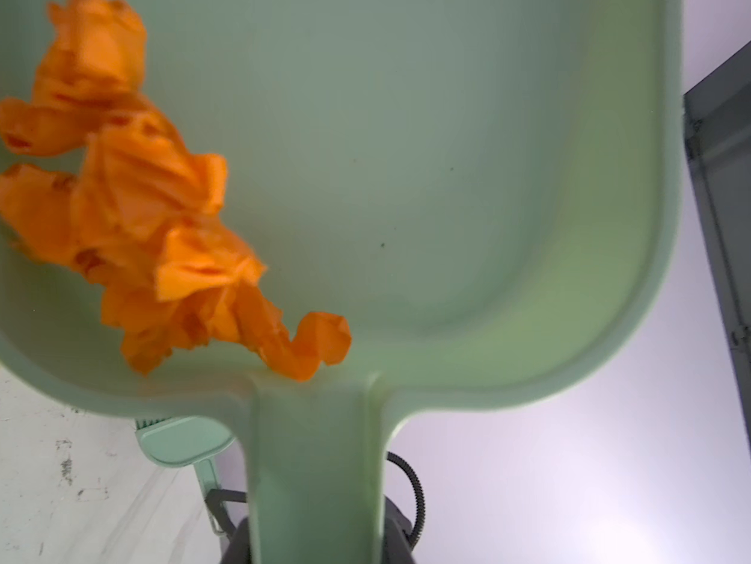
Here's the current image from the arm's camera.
**From the wrist camera view, is the pan @ (439, 174) on the gripper's left side? Reply YES or NO.**
NO.

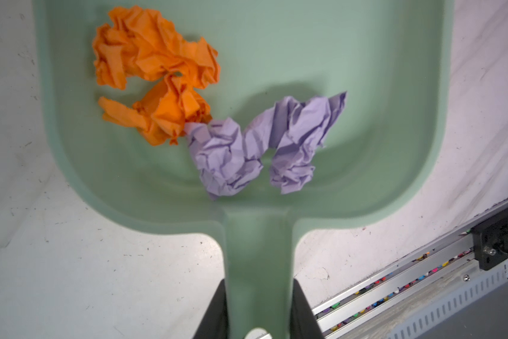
**From the wrist camera view, is the dustpan @ (320, 46) on the gripper's left side? Reply YES or NO.**
NO.

